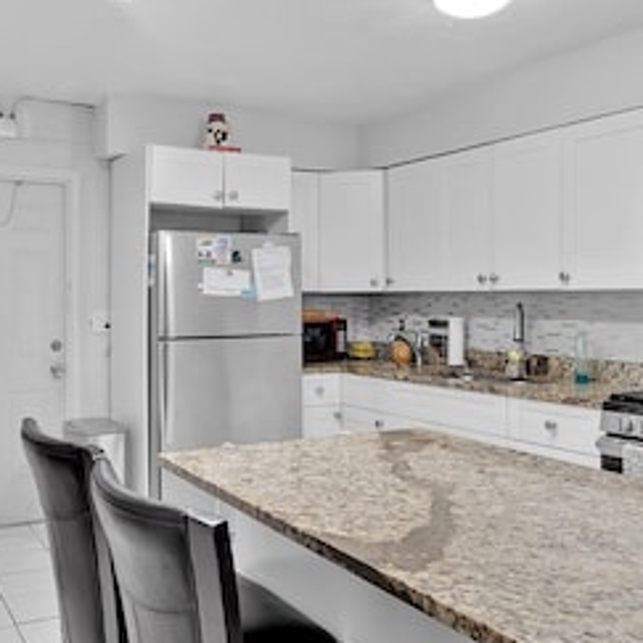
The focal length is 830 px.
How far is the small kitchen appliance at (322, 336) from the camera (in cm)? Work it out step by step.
Opposite edges: (324, 311), (324, 363)
Actual span ≈ 33.4 cm
Apparent span = 363 − 311 = 52 px
Depth = focal length × actual span ÷ apparent span = 830 × 33.4 ÷ 52 = 533.1 cm
